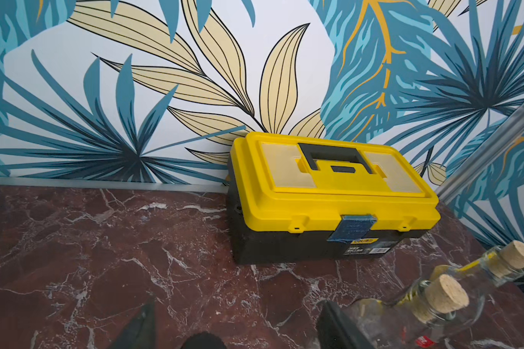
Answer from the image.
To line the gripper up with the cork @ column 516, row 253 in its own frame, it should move 27.1 cm right and 9.6 cm down.
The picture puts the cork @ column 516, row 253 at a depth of 25.0 cm.
